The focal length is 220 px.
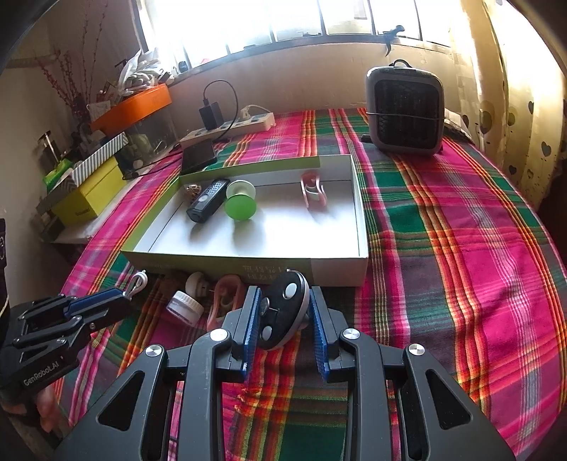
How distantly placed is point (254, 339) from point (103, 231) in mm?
410

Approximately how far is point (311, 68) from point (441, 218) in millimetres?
524

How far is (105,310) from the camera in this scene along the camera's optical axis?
0.111m

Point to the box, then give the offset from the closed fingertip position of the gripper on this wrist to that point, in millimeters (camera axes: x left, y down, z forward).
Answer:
[337, 273], offset (-37, -12, 16)

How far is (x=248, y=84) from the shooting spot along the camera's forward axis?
51.3 centimetres

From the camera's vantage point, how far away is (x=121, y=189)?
1.478 ft

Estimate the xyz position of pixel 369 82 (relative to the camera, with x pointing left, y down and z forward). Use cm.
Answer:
(-12.0, -21.5, 22.6)

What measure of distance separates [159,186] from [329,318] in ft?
1.345

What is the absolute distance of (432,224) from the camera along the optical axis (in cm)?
17.7

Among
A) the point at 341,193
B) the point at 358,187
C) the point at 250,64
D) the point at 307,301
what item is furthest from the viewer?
the point at 250,64

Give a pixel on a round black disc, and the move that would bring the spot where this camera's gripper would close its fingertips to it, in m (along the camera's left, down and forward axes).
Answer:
[284,312], offset (0.000, 0.000, -0.027)

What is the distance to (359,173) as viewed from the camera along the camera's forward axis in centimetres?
25.8

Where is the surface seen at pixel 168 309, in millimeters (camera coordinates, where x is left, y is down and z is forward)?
(89, 55, 148)

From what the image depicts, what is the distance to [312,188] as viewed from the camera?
0.750 feet

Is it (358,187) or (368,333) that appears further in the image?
(358,187)

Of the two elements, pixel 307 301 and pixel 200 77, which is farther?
pixel 200 77

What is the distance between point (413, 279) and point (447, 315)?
0.139 ft

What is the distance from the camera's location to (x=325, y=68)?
44.7 centimetres

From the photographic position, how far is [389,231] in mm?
182
